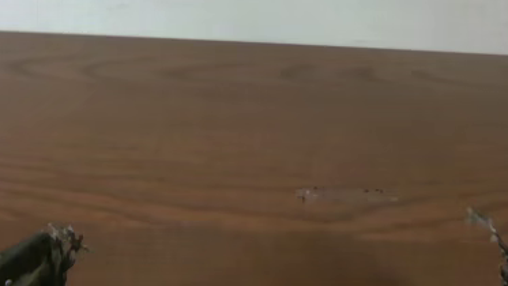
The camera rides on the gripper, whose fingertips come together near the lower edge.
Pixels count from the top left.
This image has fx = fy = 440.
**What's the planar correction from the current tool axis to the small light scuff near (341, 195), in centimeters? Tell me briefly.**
The gripper should go 5.0 centimeters right and 13.6 centimeters down.

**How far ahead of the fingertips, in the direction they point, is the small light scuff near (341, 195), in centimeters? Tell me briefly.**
About 22.8 centimeters, forward only.

